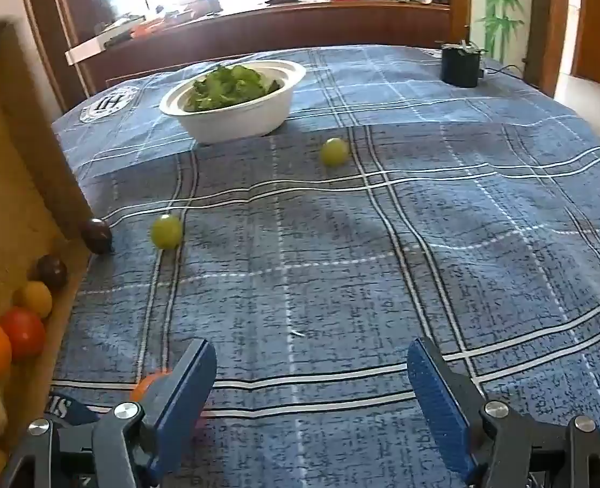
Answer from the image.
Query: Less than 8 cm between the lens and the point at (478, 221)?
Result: No.
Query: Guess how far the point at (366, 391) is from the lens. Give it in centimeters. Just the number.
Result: 13.9
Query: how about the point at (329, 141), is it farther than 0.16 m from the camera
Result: Yes.
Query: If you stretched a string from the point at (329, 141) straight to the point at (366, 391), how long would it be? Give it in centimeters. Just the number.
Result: 19.4
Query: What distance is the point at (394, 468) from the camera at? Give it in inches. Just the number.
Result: 4.4
